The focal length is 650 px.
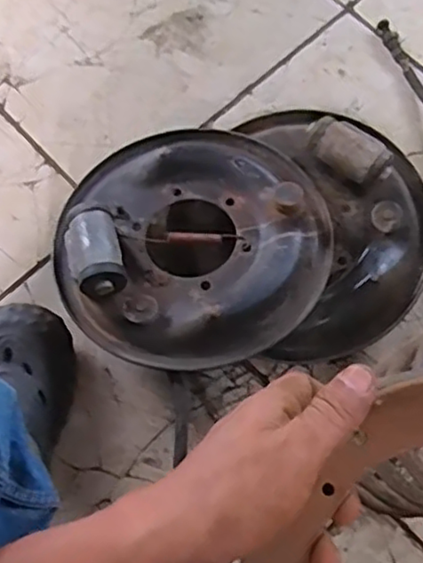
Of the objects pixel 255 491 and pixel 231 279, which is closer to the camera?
pixel 255 491

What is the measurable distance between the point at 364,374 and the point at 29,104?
1.975 feet

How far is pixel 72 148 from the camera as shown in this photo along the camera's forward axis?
0.763 metres

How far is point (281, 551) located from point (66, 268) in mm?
382

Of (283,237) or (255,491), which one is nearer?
(255,491)

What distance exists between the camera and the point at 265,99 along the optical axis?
2.538 ft

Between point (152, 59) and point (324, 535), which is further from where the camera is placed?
point (152, 59)

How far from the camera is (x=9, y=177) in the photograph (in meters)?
0.747

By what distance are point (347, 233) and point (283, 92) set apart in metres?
0.203

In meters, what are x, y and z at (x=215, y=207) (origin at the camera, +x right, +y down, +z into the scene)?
(0.004, -0.079, 0.693)

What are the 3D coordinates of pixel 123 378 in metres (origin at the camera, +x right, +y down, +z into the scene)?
(-0.091, 0.102, 0.678)

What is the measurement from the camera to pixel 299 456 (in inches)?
11.41

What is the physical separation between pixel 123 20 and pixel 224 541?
685 millimetres

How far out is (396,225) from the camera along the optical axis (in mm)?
668

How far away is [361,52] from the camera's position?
79.5cm

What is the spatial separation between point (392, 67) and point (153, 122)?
0.294m

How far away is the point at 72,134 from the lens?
0.768 meters

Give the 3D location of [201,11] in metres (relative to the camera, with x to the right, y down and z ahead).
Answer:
(-0.013, -0.334, 0.814)

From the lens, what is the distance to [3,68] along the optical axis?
0.781m

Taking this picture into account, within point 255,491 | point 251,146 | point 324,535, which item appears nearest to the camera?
point 255,491

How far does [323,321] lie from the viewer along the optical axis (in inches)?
25.60

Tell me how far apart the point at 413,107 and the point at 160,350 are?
426 mm

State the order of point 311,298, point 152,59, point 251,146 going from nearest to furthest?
point 311,298 → point 251,146 → point 152,59
